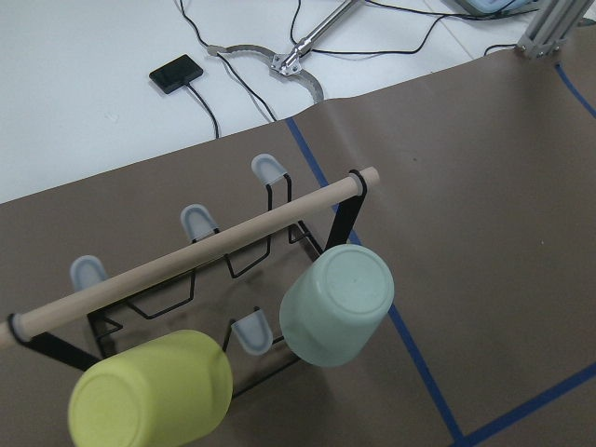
The surface at x=119, y=288 lies at a distance from the wooden dowel at pixel x=195, y=251 of about 4.7 cm.
The distance of the surface at x=155, y=366 from the surface at x=450, y=177 is about 40.5 cm.
The wooden dowel at pixel x=195, y=251 appears at a camera distance of 26.5 cm.
